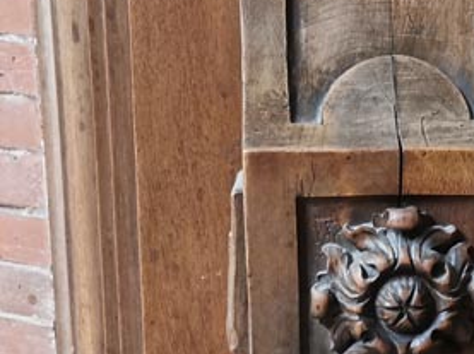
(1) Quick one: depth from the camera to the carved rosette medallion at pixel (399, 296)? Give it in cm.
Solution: 108.1 centimeters
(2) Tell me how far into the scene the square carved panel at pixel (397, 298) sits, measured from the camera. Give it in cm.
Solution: 108.1 centimeters
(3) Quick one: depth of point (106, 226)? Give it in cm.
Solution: 121.3 centimeters
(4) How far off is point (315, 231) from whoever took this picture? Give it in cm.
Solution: 108.8 centimeters
